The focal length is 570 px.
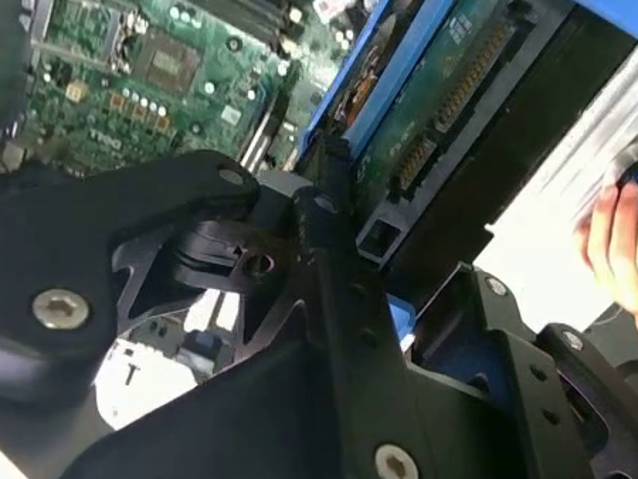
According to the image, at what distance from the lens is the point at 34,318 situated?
66mm

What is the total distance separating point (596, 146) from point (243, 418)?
1.471ft

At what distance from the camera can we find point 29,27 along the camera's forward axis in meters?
0.392

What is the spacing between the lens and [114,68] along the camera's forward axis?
0.416 metres

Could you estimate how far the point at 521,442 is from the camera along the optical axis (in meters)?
0.077

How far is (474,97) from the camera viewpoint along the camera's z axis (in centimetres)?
10.7

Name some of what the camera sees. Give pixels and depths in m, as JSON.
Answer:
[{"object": "disk", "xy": [458, 128], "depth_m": 0.110}]

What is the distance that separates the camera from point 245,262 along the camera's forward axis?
114 millimetres

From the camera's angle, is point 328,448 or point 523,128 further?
point 523,128

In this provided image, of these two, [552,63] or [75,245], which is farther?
[552,63]

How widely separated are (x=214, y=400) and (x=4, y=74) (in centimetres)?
41.8

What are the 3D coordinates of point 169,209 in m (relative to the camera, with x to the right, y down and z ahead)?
(-0.025, -0.005, 0.094)

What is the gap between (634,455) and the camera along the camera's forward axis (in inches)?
3.73

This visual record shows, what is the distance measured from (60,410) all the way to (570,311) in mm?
544

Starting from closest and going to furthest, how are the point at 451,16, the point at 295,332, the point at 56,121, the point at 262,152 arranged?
the point at 295,332 < the point at 451,16 < the point at 262,152 < the point at 56,121

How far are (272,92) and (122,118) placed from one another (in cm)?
12.2

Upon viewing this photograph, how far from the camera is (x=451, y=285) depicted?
0.132 meters

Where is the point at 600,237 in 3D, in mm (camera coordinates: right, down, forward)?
(225, -2, 439)
